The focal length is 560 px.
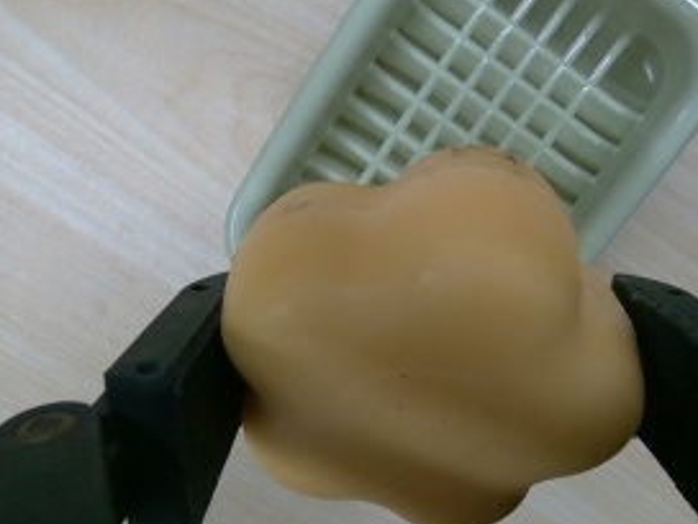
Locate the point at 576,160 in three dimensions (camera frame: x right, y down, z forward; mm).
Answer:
(65, -29, 156)

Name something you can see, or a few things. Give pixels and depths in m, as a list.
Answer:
- grid floor (560, 62): 0.149 m

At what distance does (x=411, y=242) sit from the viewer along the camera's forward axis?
69 mm

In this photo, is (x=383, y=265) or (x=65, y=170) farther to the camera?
(x=65, y=170)

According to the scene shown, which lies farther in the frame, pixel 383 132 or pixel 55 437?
pixel 383 132

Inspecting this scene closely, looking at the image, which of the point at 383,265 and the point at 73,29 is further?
the point at 73,29

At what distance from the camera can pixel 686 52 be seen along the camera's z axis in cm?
13.3

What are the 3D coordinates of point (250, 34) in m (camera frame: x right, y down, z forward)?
(-0.029, -0.068, 0.170)

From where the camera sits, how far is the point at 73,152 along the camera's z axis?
7.18 inches

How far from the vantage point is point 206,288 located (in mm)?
94

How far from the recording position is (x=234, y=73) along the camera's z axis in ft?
0.567

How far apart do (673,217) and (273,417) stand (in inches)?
5.77

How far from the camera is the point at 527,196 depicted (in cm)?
7.1

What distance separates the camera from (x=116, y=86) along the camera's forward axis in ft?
0.580

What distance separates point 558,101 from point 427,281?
0.358ft

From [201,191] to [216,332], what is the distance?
10.9cm

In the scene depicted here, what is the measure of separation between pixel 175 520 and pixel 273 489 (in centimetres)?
13.6

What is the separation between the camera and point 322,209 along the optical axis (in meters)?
0.078
